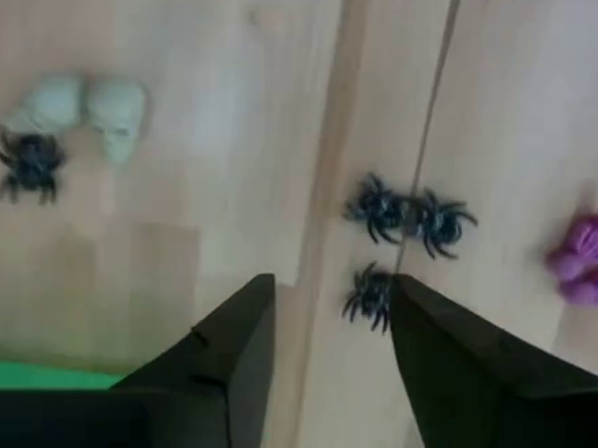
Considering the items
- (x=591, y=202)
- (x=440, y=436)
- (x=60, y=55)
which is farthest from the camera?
(x=591, y=202)

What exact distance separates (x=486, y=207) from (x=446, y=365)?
0.137 m

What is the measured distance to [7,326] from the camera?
192 mm

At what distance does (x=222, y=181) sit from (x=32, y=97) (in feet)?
0.246

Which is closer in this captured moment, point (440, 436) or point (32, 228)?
point (440, 436)

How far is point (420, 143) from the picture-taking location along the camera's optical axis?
18.9 cm

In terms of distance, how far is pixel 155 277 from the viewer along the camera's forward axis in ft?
0.632

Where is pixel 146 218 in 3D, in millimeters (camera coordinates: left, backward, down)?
(64, -187, -2)

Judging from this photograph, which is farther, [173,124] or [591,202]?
[591,202]

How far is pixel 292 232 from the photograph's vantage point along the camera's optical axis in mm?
193

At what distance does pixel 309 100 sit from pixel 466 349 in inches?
5.27

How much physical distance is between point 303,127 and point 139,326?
113 mm

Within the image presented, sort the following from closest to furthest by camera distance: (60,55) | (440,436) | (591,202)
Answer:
(440,436) < (60,55) < (591,202)

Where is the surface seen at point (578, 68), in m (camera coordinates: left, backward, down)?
(-0.119, -0.187, -0.066)

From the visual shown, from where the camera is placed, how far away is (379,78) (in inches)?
7.17

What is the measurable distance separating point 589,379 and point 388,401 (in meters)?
0.166

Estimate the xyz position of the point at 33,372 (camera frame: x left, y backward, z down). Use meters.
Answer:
(0.112, -0.187, 0.063)

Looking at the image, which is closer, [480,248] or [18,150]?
[18,150]

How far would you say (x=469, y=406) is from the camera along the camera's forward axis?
0.070 meters

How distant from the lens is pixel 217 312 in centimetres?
8.3

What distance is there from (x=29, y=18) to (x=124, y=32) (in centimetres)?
3.5

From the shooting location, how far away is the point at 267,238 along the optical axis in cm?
19.3

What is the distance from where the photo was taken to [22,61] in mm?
170
